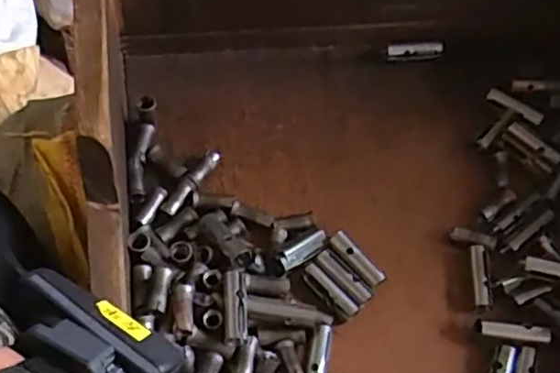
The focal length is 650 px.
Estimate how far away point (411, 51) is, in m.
0.42
